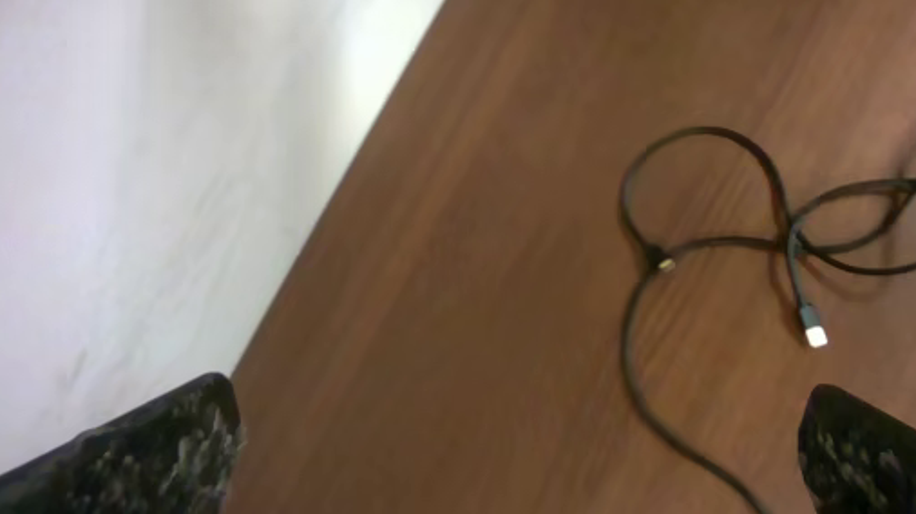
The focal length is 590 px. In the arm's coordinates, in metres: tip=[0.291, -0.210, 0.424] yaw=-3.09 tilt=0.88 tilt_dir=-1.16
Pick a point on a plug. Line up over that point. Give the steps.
Plug: pixel (810, 319)
Where the gripper would land: (738, 417)
Offset right in the picture ≈ 0.063 m
Offset up in the picture ≈ 0.074 m
Picture right, in the arm's axes = (cos(yaw), sin(yaw)) = (cos(-3.09), sin(-3.09)) = (-0.999, -0.052)
Picture up, in the arm's axes = (-sin(yaw), cos(yaw)) = (0.052, -0.999)
Move = offset right × picture right + offset up × picture up = 0.063 × (-0.999, -0.052) + 0.074 × (0.052, -0.999) = (-0.059, -0.077) m
New position = tip + move = (0.291, -0.210) + (-0.059, -0.077) = (0.232, -0.287) m
Length of the move = √((-0.059)² + (-0.077)²) = 0.097 m
Lined up to begin with (within 0.02 m)? 0.097 ≥ 0.02, so no
